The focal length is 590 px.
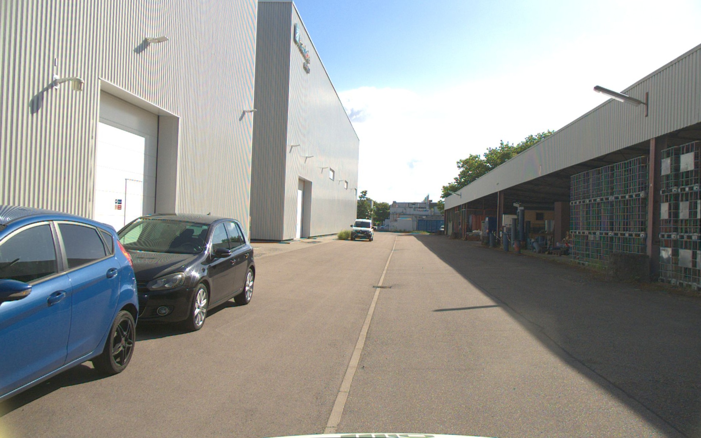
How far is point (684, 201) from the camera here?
49.0ft

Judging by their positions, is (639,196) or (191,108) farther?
(191,108)

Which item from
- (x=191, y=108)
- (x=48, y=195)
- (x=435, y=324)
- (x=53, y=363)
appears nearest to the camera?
(x=53, y=363)

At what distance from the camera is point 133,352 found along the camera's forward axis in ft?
19.2

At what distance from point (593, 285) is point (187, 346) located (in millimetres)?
11446

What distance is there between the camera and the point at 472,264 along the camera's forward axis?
22446mm

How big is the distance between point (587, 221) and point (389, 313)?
48.0 ft

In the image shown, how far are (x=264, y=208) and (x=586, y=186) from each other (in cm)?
1968

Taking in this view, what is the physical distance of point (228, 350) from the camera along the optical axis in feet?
23.0

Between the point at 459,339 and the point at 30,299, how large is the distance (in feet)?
18.7

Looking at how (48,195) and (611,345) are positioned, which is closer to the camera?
(611,345)

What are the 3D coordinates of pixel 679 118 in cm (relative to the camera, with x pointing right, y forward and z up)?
(832, 1517, 237)

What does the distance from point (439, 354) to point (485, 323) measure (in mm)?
2268

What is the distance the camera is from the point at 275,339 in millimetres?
7843

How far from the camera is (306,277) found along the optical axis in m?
16.4

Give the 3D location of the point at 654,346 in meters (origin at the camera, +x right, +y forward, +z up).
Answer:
(3.75, 7.41, -1.57)

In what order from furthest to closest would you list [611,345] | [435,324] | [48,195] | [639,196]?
[639,196] → [48,195] → [435,324] → [611,345]

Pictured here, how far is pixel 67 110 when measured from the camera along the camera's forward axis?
41.4ft

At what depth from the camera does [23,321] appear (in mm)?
3933

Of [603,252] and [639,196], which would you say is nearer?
[639,196]

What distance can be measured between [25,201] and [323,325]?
6.54 m

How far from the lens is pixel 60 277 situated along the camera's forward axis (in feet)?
15.2

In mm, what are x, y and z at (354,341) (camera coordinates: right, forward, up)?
(-23, 8089, -1643)
